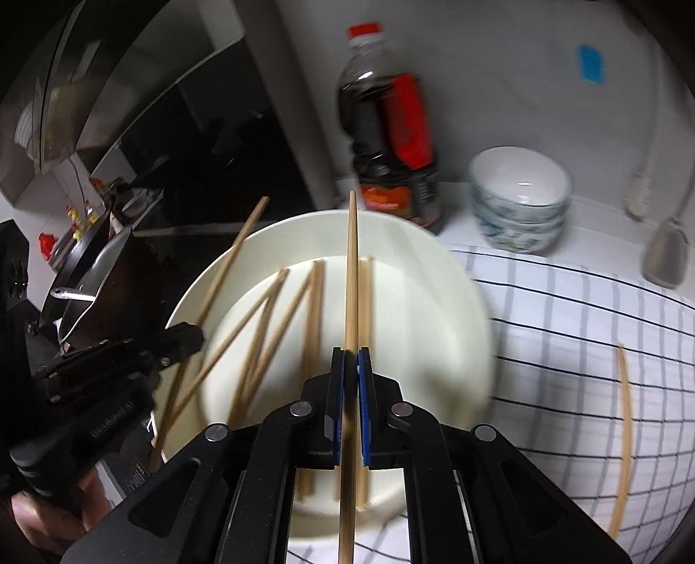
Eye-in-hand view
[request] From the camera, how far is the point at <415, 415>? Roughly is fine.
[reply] 3 inches
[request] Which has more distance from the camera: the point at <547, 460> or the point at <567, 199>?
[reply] The point at <567, 199>
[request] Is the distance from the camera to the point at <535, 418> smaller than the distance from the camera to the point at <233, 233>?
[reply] Yes
